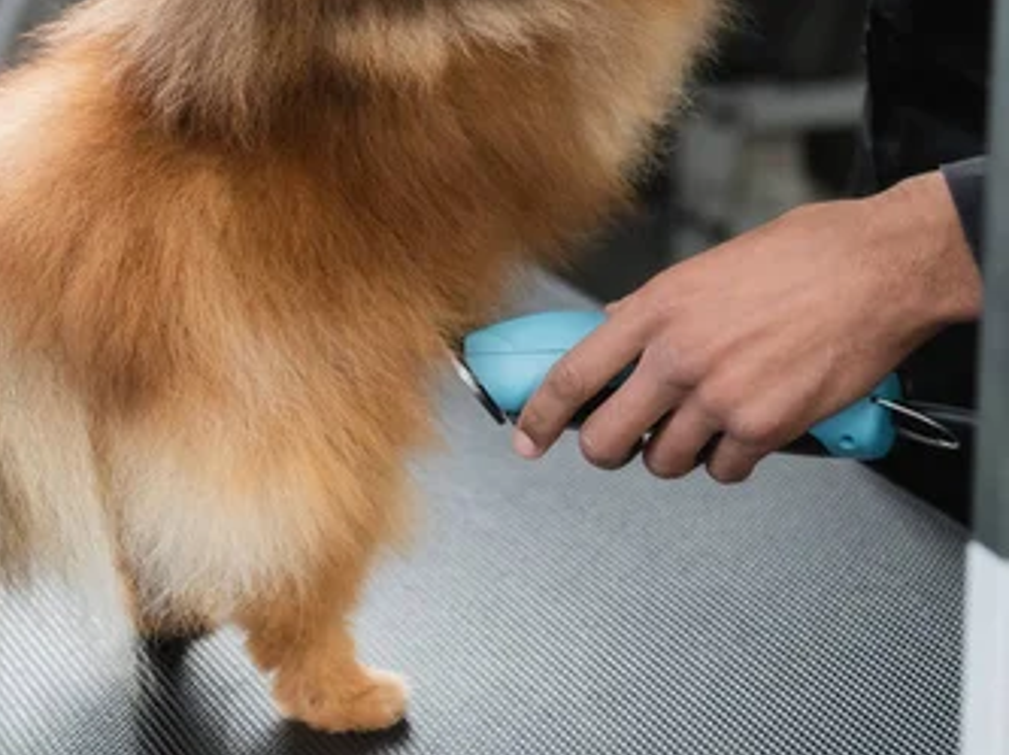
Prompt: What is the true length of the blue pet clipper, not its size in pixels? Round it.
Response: 6 inches

